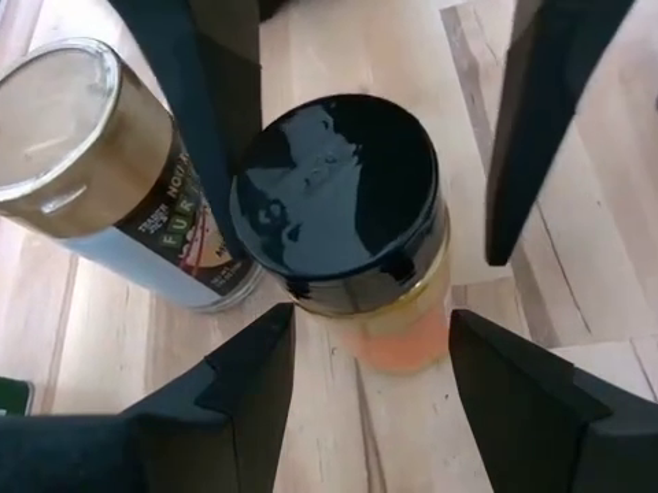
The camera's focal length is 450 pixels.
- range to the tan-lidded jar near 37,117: 13.3 cm
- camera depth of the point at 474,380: 9.1 cm
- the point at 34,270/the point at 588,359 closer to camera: The point at 588,359
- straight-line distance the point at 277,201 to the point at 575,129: 17.2 cm
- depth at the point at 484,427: 8.7 cm
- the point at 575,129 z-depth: 20.0 cm
